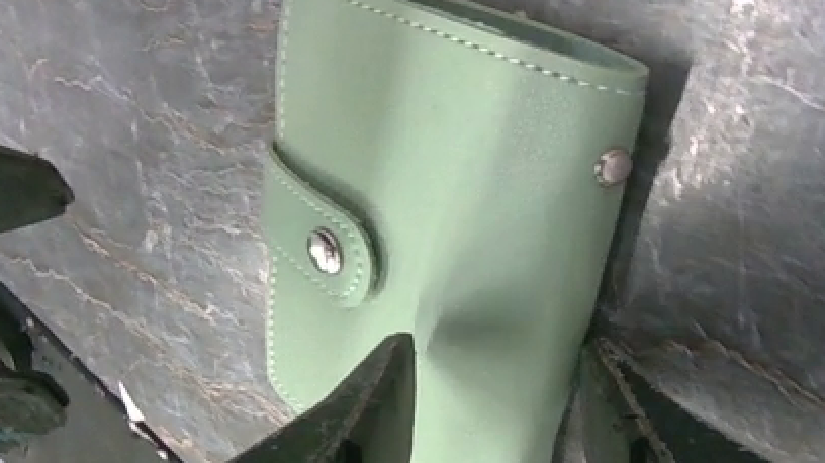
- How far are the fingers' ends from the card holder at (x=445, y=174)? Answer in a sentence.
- The distance from the fingertips to the card holder at (x=445, y=174) is 36 millimetres.
